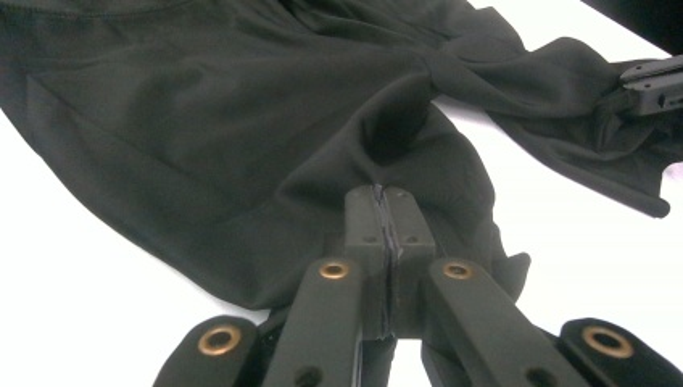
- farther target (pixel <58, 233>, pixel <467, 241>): pixel <467, 241>
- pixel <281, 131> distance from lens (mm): 184
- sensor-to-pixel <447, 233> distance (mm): 175
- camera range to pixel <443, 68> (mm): 229
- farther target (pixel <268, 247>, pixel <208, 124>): pixel <208, 124>
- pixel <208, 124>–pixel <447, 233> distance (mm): 131
